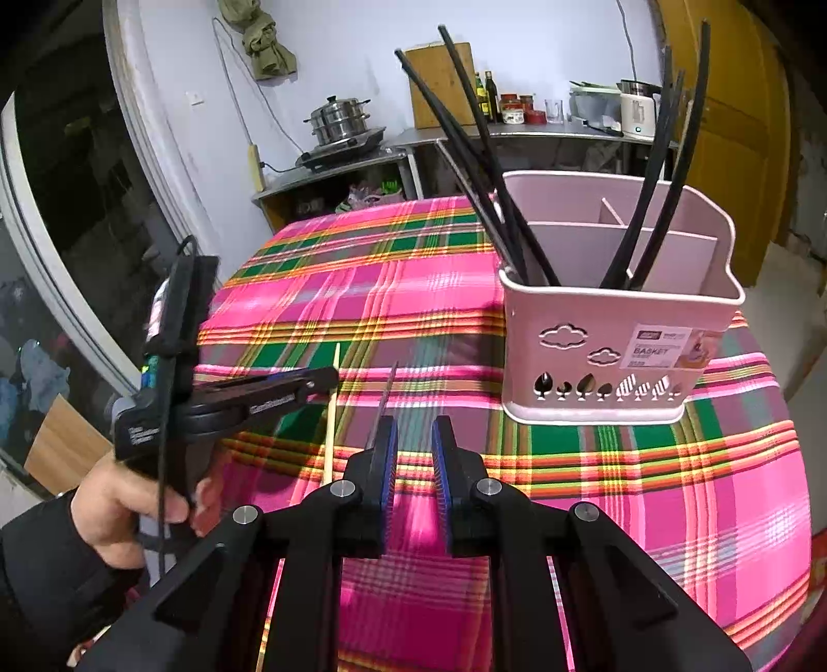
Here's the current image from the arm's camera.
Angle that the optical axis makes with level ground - 42 degrees
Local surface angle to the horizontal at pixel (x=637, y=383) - 89 degrees
